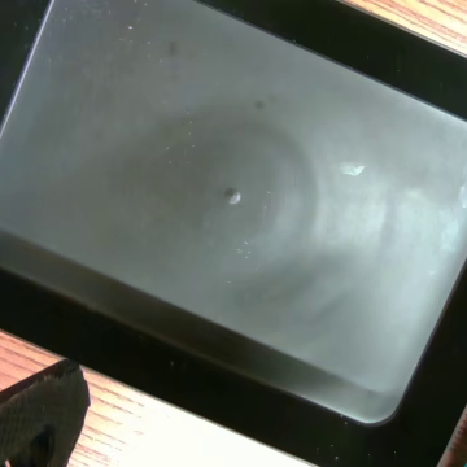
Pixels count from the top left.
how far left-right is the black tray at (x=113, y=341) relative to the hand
8.6cm to the left
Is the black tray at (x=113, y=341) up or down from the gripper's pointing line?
down
